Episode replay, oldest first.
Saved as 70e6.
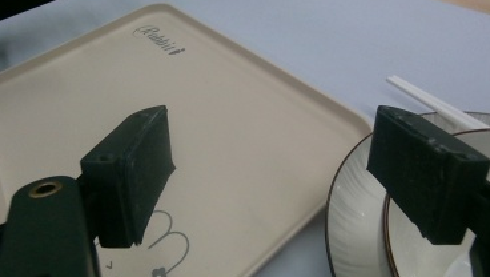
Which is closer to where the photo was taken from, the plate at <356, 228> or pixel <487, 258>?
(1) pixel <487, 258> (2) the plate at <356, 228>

(1)

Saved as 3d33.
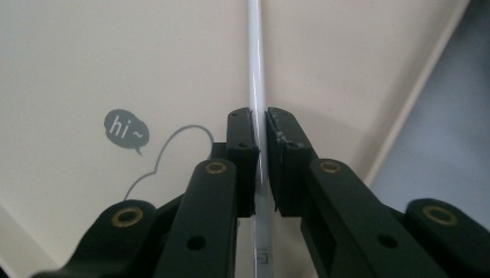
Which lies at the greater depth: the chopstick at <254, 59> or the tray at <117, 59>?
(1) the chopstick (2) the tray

(2)

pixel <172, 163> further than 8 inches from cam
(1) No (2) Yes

(1)

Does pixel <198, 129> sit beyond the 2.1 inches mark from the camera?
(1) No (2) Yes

(2)

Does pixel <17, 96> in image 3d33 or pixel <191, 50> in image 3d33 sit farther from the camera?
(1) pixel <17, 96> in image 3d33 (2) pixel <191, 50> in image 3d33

(1)

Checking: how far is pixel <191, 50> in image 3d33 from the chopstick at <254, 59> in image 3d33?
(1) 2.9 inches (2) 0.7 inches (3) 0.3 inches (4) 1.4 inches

(4)

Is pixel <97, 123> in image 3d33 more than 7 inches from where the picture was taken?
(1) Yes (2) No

(2)

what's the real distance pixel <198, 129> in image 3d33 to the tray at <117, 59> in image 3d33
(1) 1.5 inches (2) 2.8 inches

(2)

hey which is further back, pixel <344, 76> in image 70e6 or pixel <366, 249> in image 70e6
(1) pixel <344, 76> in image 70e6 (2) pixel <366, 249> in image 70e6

(1)

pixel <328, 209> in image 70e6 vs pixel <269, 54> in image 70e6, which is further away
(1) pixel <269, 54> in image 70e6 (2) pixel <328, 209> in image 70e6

(1)

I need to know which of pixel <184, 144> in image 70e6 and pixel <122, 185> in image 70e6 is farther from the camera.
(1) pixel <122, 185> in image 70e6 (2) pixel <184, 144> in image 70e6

(2)

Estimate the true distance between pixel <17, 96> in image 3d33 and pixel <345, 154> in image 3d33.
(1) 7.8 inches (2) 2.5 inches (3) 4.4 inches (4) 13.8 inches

(1)

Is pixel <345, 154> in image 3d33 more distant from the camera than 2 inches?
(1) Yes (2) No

(1)

